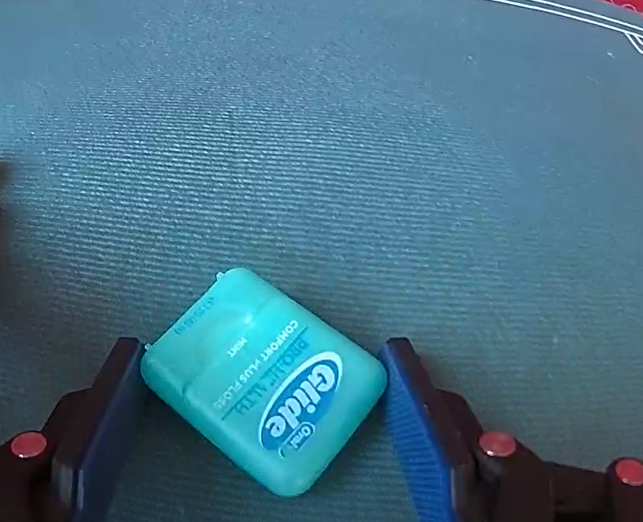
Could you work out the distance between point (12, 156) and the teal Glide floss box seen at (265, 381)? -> 14.1cm
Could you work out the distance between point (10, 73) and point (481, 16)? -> 26.8cm
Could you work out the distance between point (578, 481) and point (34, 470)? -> 9.5cm
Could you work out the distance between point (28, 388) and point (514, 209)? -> 17.2cm
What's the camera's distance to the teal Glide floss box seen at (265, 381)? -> 10.7cm
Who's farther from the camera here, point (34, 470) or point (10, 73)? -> Point (10, 73)
